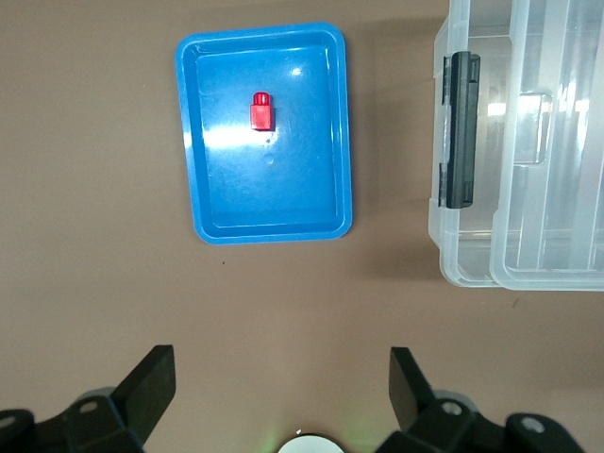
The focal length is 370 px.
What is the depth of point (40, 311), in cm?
68.2
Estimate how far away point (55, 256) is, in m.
0.659
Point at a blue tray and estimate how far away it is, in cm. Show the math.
Pixel: (273, 189)
Edge pixels: (258, 28), (273, 241)
Span in the image = √((273 − 258)² + (241 − 28)²) = 214 px
Actual span ≈ 32.8 cm
Depth = focal length × actual span / span in the image = 370 × 32.8 / 214 = 56.7 cm
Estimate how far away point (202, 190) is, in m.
0.611
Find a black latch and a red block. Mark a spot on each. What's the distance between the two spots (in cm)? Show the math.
Black latch: pixel (461, 129), depth ≈ 42.3 cm
Red block: pixel (261, 109), depth ≈ 56.3 cm
Difference in the image plane ≈ 25.7 cm
Depth difference = 56.3 − 42.3 = 14.0 cm
Distance = √(difference in the image plane² + depth difference²) = √(25.7² + 14.0²) = 29.3 cm
